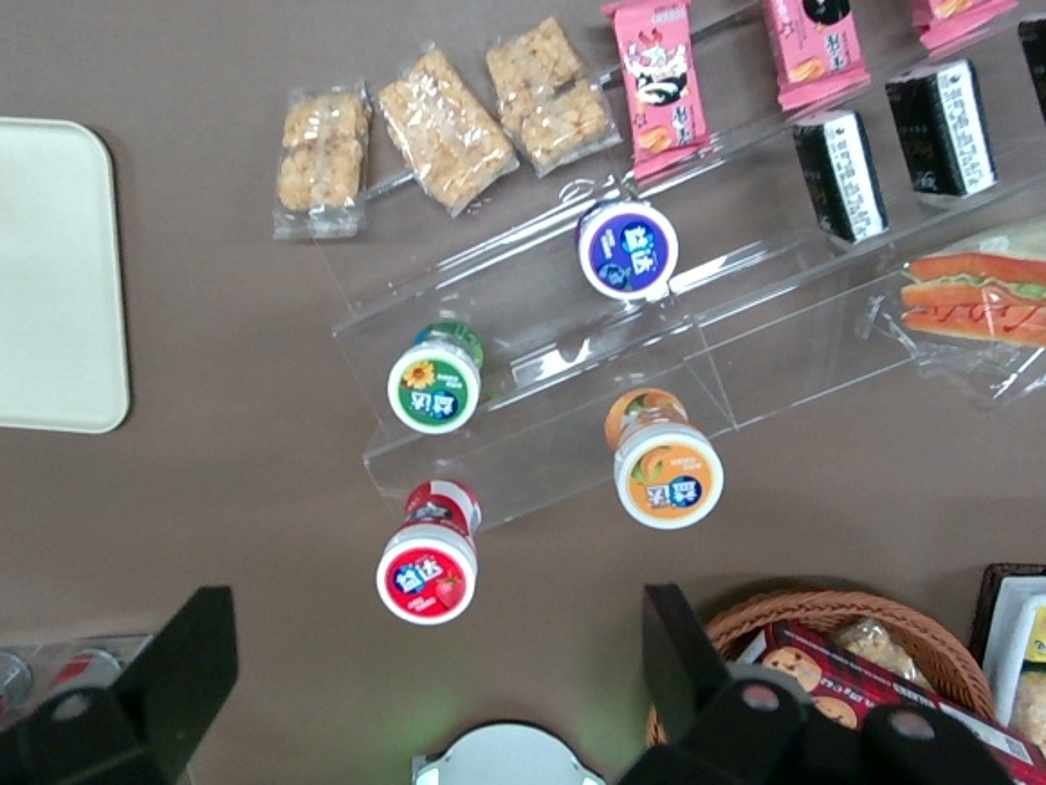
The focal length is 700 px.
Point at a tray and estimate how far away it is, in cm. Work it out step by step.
Position in the image: (15, 343)
Opposite edges: (17, 120), (17, 426)
Span in the image = 426 - 120 = 306 px
True span ≈ 26.8 cm
Depth = focal length * true span / span in the image = 700 * 26.8 / 306 = 61.3 cm
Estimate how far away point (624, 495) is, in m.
0.363
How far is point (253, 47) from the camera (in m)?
0.537
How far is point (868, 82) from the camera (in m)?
0.459
